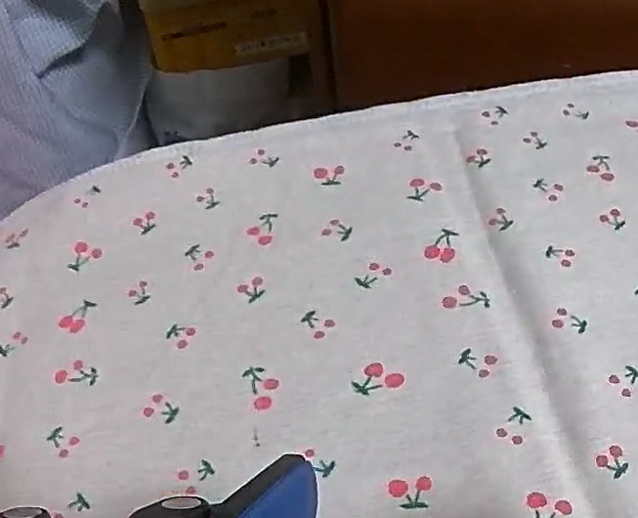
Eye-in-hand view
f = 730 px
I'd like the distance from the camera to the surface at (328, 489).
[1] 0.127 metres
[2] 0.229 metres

2

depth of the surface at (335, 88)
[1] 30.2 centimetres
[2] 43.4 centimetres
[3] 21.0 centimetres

2

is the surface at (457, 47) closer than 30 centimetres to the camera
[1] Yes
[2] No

2

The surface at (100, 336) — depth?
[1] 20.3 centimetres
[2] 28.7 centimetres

2

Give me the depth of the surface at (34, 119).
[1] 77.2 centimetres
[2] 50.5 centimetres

2

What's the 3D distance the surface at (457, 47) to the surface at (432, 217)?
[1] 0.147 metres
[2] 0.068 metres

1

